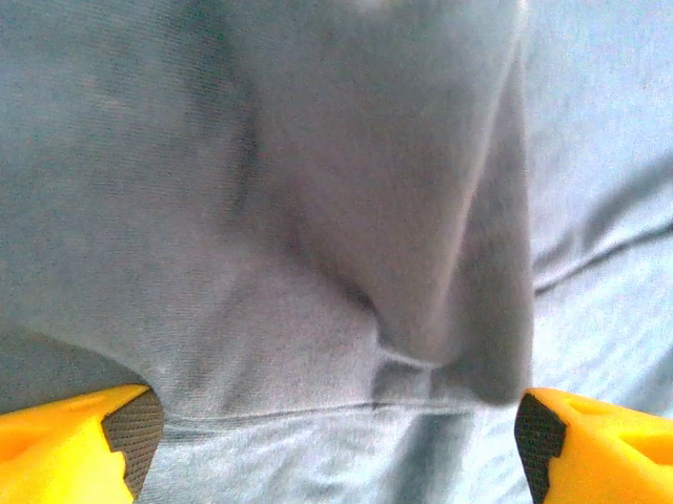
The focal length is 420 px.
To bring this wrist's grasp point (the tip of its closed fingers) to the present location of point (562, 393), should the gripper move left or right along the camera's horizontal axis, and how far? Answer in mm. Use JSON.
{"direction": "right", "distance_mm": 48}

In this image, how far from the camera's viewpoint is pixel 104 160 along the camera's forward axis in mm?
75

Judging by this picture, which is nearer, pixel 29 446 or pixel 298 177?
pixel 29 446

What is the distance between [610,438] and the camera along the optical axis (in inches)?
2.66

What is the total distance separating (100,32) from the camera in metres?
0.069

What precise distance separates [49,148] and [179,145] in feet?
0.070

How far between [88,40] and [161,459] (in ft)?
0.296

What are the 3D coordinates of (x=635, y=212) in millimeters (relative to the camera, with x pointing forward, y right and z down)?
(148, 111, -16)

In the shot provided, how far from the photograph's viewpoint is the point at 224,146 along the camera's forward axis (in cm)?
8.3

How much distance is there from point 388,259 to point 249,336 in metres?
0.039

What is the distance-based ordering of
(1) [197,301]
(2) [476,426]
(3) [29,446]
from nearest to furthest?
1. (3) [29,446]
2. (1) [197,301]
3. (2) [476,426]

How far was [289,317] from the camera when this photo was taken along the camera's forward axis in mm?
101

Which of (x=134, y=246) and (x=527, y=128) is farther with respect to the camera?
(x=527, y=128)

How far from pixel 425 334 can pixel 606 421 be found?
5.0 cm

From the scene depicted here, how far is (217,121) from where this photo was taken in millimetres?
81

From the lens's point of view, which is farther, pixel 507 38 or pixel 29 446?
pixel 507 38

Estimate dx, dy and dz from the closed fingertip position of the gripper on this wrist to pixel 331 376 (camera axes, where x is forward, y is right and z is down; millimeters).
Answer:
(17, 0, -2)

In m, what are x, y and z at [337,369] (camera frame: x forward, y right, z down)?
(0.111, 0.002, 0.031)

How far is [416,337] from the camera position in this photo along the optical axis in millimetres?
117

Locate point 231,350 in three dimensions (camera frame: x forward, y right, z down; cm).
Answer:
(9.7, -2.3, 2.2)

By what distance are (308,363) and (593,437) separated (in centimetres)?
6.3

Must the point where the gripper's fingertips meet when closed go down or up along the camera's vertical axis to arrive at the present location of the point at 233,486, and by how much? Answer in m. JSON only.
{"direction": "down", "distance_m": 0.028}

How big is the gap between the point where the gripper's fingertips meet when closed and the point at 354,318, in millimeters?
24

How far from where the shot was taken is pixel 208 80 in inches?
3.06

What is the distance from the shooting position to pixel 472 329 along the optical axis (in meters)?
0.123

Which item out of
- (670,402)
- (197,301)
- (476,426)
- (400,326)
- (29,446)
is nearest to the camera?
(29,446)
